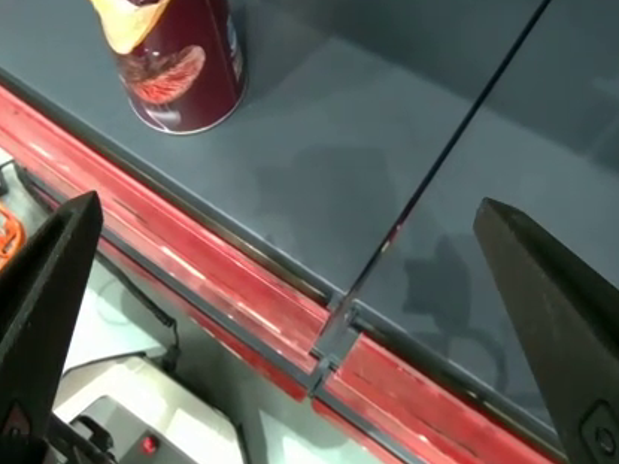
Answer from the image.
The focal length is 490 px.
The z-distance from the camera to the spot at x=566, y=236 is 25.5 cm.
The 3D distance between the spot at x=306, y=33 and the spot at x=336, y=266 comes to 14.6 cm.
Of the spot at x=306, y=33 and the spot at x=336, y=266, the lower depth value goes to the spot at x=336, y=266.
